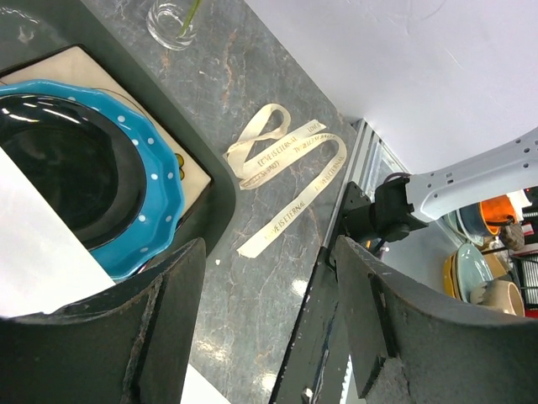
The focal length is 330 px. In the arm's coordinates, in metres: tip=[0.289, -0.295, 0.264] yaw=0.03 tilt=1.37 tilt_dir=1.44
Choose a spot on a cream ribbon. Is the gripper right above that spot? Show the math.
Cream ribbon: pixel (290, 146)
Where the gripper would land: (120, 305)
Offset right in the picture ≈ 0.234 m
Offset up in the picture ≈ 0.288 m
Picture right, in the arm's axes = (cos(yaw), sin(yaw)) = (cos(0.03), sin(0.03)) = (1.000, 0.030)
Picture up, in the arm's axes = (-sin(yaw), cos(yaw)) = (-0.030, 1.000)
Move = offset right · picture right + offset up · picture up = 0.234 · (1.000, 0.030) + 0.288 · (-0.030, 1.000) = (0.225, 0.295) m
New position = tip + move = (0.289, -0.295) + (0.225, 0.295) = (0.514, 0.000) m
Length of the move = √(0.225² + 0.295²) = 0.371 m
Lined up (within 0.02 m)? 0.371 ≥ 0.02, so no
